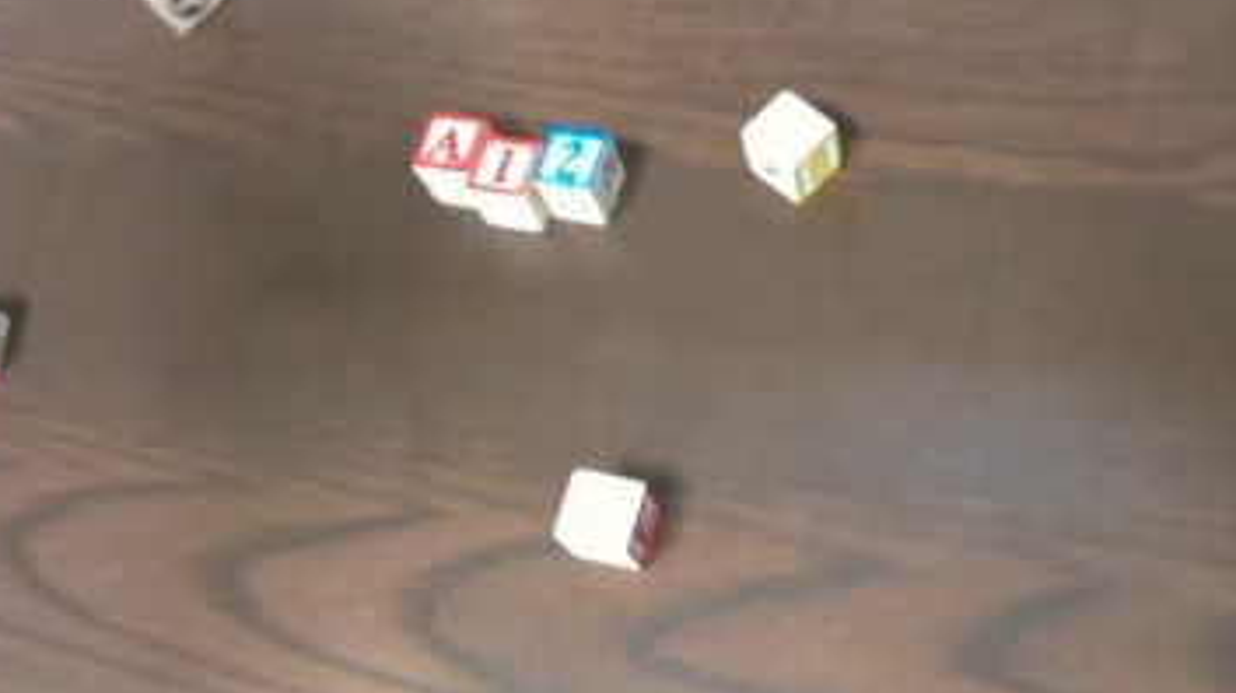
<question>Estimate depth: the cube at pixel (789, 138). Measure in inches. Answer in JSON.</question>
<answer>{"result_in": 19.5}</answer>
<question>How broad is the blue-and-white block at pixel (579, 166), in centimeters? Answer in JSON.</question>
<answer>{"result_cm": 3.9}</answer>
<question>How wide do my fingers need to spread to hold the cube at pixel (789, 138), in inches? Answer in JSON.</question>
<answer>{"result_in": 1.6}</answer>
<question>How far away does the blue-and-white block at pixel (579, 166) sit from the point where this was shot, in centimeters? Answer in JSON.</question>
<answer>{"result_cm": 50.4}</answer>
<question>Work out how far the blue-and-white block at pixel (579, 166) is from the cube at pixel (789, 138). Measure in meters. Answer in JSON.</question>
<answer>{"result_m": 0.094}</answer>
